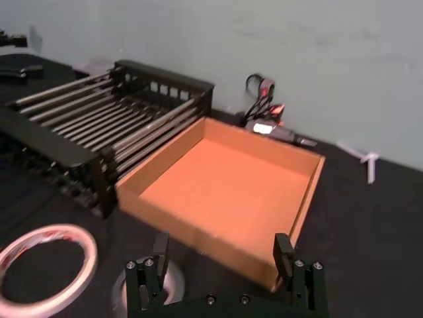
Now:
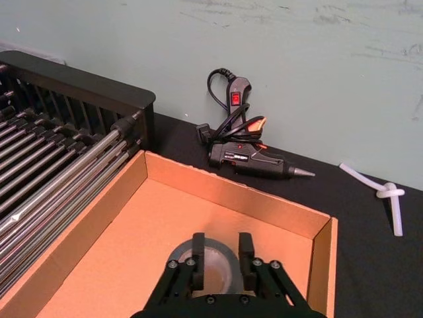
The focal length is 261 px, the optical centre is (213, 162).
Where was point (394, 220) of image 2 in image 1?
[369, 172]
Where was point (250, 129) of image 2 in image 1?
[272, 112]
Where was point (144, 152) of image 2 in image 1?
[205, 117]
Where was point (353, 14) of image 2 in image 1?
[338, 38]
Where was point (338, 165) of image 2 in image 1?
[336, 142]
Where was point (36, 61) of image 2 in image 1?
[141, 65]
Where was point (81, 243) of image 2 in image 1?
[168, 160]
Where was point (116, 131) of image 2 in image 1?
[191, 100]
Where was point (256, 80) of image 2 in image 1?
[279, 82]
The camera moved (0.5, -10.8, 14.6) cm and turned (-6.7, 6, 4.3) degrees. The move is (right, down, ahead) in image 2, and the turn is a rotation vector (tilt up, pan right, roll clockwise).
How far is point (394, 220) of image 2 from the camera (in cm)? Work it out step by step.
In image 1: (369, 172)
Lens distortion: small
Corrected for the turn = (369, 172) rotated by (6.7, -6, -4.3) degrees = (334, 132)
Disparity in y = 132 − 220 = -88 px
Pixels from centre = 132 − 162 = -30 px
Depth = (focal length × move down − pixels from centre × move ahead) ÷ disparity = (261 × (-10.8) − (-30) × 14.6) ÷ (-88) = (-2818.8 − (-438)) ÷ (-88) = -2380.8 ÷ (-88) = 27.1 cm
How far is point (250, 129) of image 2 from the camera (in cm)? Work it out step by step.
In image 1: (272, 112)
Lens distortion: small
Corrected for the turn = (272, 112) rotated by (6.7, -6, -4.3) degrees = (240, 77)
Disparity in y = 77 − 129 = -52 px
Pixels from centre = 77 − 162 = -85 px
Depth = (focal length × move down − pixels from centre × move ahead) ÷ disparity = (261 × (-10.8) − (-85) × 14.6) ÷ (-52) = (-2818.8 − (-1241)) ÷ (-52) = -1577.8 ÷ (-52) = 30.3 cm
